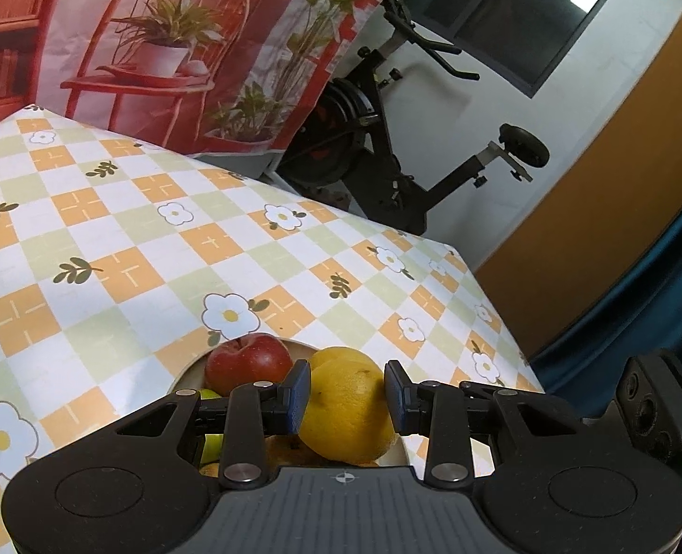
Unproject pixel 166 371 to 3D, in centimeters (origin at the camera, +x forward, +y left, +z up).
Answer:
(24.1, 13.5, -7.2)

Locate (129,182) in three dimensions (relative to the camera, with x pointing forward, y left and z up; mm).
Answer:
(360, 256, 115)

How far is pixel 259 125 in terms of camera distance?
115.4 cm

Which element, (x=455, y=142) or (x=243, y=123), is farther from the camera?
(x=455, y=142)

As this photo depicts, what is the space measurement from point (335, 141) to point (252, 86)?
0.48 m

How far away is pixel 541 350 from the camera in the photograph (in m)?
0.92

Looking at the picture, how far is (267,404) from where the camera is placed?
0.10 meters

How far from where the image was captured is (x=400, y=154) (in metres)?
1.54

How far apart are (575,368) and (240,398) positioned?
978 mm

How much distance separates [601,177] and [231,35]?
1052mm

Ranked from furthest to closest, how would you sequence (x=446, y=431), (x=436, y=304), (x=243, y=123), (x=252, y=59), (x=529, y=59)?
1. (x=529, y=59)
2. (x=243, y=123)
3. (x=252, y=59)
4. (x=436, y=304)
5. (x=446, y=431)

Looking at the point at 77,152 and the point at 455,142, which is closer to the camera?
the point at 77,152

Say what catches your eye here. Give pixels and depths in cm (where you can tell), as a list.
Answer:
- green fruit [208, 394]
- fruit bowl [190, 373]: 22.6 cm
- top lemon [347, 410]: 14.9 cm
- red apple [248, 363]: 21.3 cm

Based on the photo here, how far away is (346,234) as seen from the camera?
540 millimetres

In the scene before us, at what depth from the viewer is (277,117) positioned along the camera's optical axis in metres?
1.18

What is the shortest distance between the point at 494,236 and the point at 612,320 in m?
0.76

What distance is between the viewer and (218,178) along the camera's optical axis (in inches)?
18.50

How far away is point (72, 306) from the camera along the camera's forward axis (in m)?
0.22
